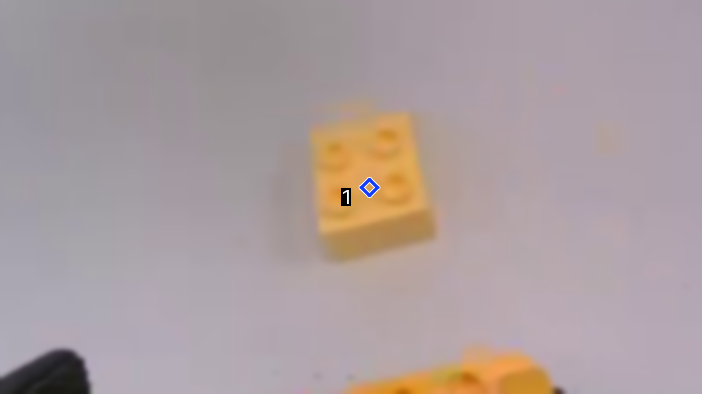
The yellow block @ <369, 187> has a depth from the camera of 8.6 inches.
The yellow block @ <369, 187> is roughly 1.2 inches across.
